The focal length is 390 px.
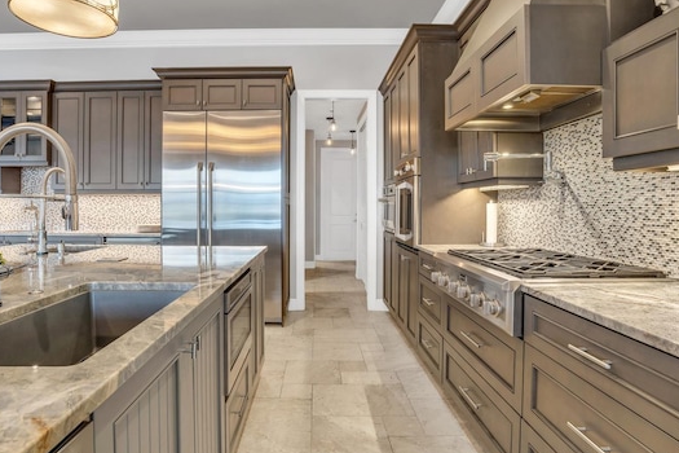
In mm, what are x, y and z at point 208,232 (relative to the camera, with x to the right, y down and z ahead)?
(-1285, 54, 3725)

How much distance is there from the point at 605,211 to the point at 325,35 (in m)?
3.52

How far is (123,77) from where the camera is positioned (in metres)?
4.42

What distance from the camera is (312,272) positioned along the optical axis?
7076mm

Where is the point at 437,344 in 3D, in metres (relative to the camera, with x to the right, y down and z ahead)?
(0.61, 0.74, 2.52)

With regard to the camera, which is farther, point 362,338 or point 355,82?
point 355,82

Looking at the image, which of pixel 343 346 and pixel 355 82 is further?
pixel 355 82

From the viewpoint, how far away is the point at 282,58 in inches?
174

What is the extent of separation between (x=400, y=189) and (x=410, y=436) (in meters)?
1.85

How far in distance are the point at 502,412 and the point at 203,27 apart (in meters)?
4.51

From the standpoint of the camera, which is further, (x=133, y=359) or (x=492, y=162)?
(x=492, y=162)

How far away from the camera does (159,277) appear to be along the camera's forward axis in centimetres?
149

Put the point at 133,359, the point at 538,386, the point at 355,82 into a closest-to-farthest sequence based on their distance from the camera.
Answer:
1. the point at 133,359
2. the point at 538,386
3. the point at 355,82

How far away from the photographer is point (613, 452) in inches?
44.7

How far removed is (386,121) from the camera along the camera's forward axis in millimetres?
4323

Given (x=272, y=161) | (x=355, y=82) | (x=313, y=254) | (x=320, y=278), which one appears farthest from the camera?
(x=313, y=254)

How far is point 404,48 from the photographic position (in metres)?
3.26

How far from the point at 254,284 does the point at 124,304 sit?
914mm

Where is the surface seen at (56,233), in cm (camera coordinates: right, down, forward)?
(-289, 7, 377)

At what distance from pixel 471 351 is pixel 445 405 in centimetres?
63

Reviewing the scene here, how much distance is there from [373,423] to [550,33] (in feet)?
6.93

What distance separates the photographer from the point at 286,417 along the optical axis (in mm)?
2275

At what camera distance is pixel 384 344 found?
3.48m
